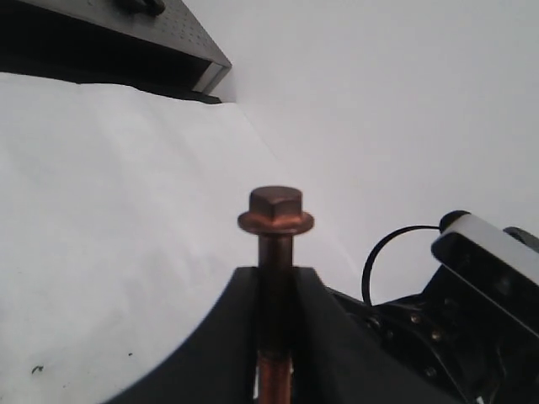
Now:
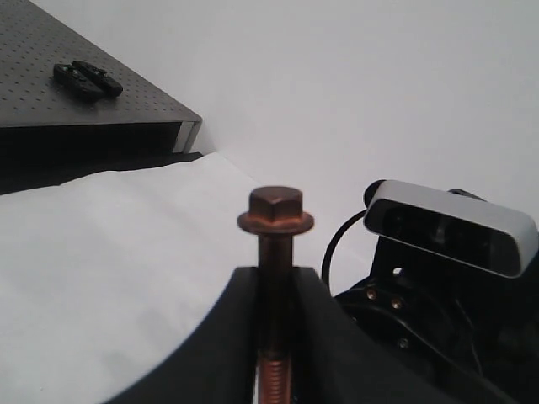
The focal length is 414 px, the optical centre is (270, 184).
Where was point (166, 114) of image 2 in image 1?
[198, 48]
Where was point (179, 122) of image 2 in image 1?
[209, 61]
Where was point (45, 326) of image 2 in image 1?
[39, 217]
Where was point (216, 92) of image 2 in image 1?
[254, 42]
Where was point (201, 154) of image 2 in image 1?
[220, 100]
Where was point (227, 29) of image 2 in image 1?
out of view
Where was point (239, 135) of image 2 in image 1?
[264, 93]
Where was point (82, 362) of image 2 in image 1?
[67, 261]
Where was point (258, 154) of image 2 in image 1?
[276, 118]
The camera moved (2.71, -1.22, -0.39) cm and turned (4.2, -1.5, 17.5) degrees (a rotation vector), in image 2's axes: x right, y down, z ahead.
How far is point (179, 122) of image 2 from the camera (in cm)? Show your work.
Match in image 1: (209, 61)
Lens distortion: small
Without the rotation = (209, 61) rotated by (-4.2, 1.5, -17.5) degrees = (192, 115)
Shift in x = 192 - 179 = 13 px
Pixels from centre = 192 - 270 = -78 px
Depth = (focal length · move right - pixels from centre · move ahead) / shift = (414 · 2.71 - (-78) · (-0.39)) / 13 = (1121.94 - 30.42) / 13 = 1091.52 / 13 = 84.0 cm
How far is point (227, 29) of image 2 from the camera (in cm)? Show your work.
Match in image 1: out of view, so can't triangulate
Depth ≈ 82.1 cm
